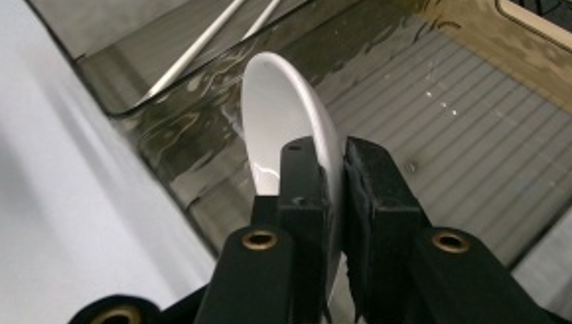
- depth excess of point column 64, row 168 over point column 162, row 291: 1.9 inches
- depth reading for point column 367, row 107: 11.8 inches
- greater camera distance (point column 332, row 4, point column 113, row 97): Point column 113, row 97
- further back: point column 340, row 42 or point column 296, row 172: Point column 340, row 42
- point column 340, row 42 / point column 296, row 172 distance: 8.7 inches
